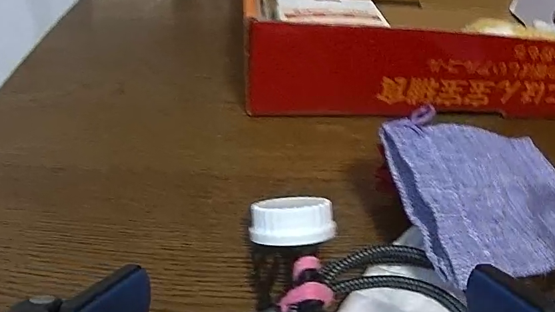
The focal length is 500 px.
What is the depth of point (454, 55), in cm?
31.6
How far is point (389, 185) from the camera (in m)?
0.29
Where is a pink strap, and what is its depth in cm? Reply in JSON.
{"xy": [321, 292], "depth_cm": 19.6}
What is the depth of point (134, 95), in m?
0.35
